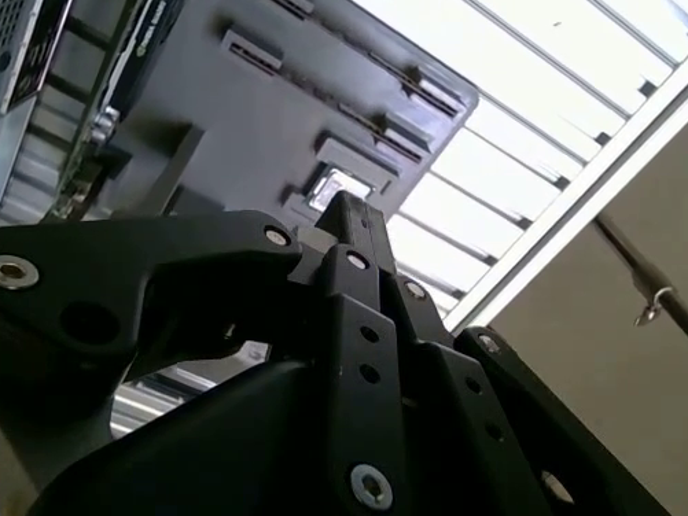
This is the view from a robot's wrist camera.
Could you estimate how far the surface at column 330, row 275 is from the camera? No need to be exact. 11 cm.
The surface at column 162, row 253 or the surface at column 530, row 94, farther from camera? The surface at column 530, row 94.
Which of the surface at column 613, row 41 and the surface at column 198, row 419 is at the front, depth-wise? The surface at column 198, row 419.
